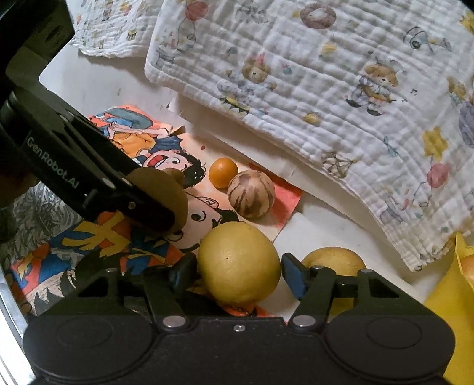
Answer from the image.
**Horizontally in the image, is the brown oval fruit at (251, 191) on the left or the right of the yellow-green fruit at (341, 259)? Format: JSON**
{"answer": "left"}

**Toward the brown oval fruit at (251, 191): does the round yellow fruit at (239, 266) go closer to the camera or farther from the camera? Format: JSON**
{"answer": "farther"}

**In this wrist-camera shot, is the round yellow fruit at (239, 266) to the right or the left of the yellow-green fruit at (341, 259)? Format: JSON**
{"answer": "left"}

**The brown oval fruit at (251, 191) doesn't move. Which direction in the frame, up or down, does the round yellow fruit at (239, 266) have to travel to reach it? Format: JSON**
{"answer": "up"}

